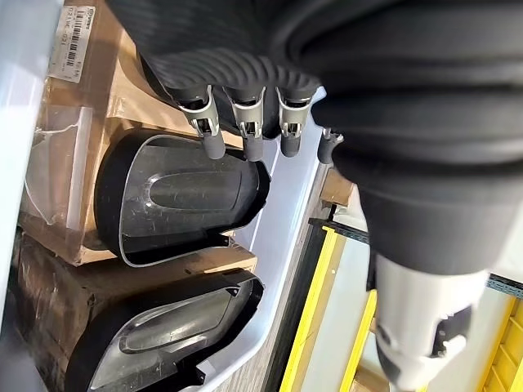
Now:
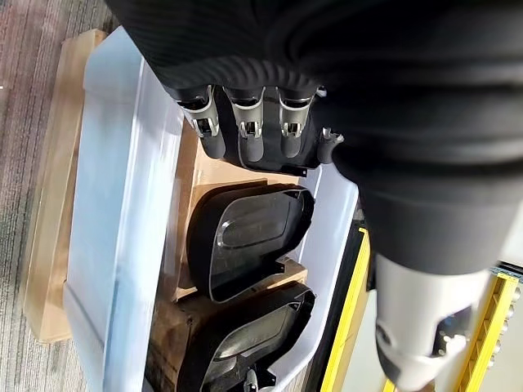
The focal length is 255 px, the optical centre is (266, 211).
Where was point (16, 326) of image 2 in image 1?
out of view
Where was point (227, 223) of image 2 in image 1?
[157, 176]
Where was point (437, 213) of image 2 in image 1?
on the gripper
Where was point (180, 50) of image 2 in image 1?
on the gripper
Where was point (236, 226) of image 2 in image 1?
[169, 184]
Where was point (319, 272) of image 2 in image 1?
[272, 254]
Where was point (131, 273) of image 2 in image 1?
out of view
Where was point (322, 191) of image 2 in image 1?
[279, 171]
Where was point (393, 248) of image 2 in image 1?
on the gripper
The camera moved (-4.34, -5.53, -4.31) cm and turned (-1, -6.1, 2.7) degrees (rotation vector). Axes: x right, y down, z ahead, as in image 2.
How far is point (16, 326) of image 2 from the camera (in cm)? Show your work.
Same point in image 1: out of view, so can't triangulate
Depth ≈ 53.7 cm
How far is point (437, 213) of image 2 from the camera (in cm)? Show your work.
Same point in image 1: it moves with the camera, so can't triangulate
Depth ≈ 5.1 cm
